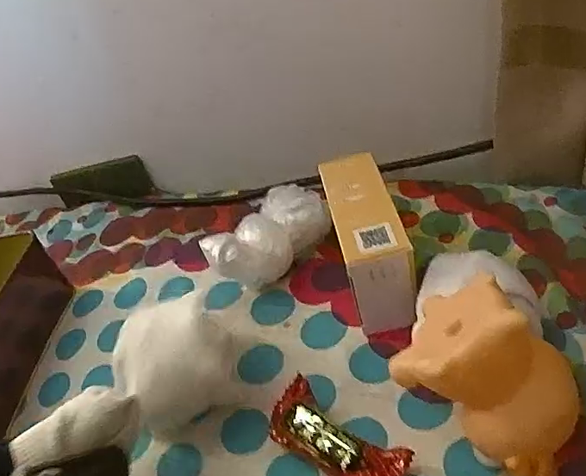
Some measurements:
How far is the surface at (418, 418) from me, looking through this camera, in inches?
Its depth is about 8.5 in.

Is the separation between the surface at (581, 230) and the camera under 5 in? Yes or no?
No

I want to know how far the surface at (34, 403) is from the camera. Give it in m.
About 0.284 m from the camera.

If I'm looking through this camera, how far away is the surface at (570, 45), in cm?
I'd estimate 25.0 cm.

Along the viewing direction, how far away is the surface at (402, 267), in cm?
Close to 23.1 cm.

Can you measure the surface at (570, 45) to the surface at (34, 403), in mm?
366 mm or so.

